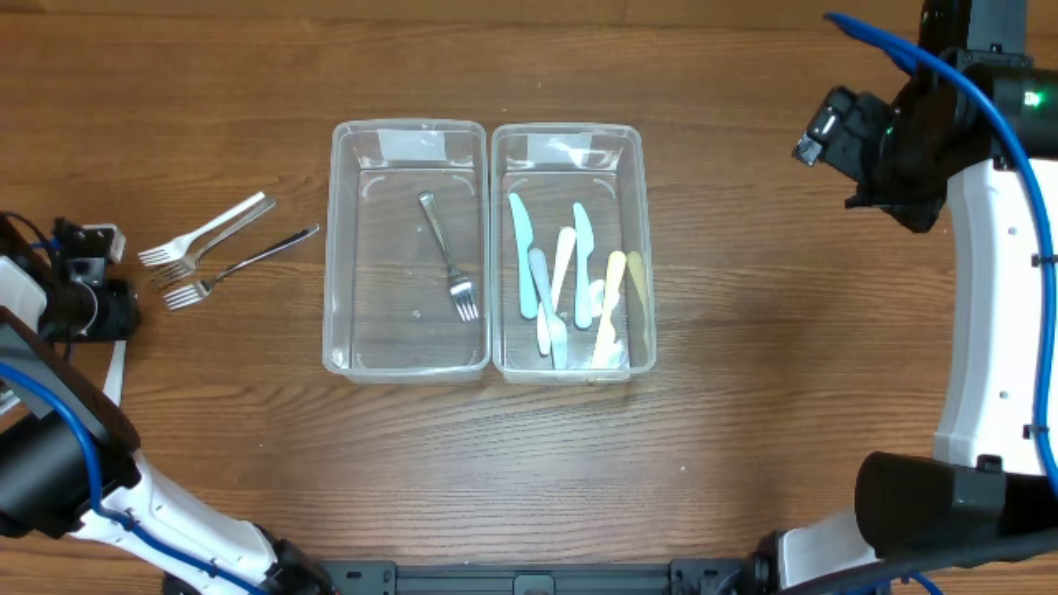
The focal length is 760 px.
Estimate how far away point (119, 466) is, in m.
0.506
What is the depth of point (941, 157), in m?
0.482
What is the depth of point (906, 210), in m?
0.619
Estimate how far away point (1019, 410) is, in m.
0.417
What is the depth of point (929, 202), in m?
0.619
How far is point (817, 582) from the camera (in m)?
0.634
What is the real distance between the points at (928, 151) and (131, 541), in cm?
63.0
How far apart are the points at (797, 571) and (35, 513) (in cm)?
58.9
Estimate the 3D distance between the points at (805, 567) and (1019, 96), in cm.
41.2
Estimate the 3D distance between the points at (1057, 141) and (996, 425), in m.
0.167
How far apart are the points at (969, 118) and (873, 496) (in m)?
0.247
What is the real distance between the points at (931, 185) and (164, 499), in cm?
65.0
